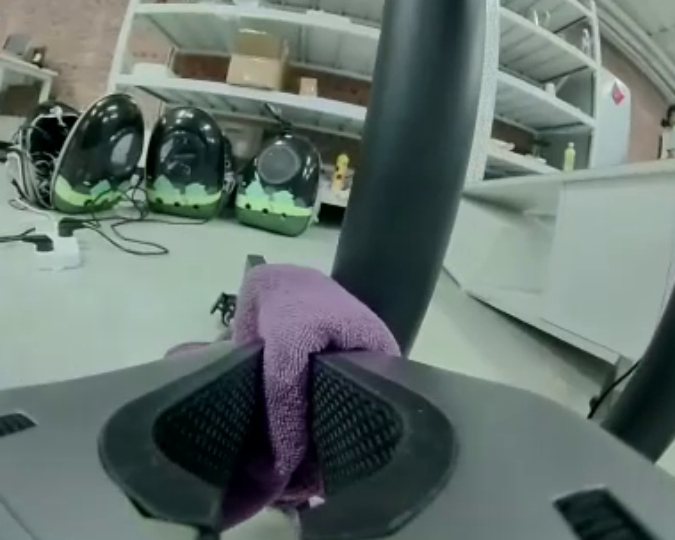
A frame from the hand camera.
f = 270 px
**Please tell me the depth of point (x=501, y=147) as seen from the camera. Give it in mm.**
1327 mm

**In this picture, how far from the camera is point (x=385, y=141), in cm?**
10.2 cm

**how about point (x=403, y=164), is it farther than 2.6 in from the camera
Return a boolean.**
True

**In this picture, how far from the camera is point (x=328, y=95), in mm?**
1650 mm

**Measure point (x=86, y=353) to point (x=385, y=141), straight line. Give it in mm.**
393 mm

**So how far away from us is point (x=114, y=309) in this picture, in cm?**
34.4 cm

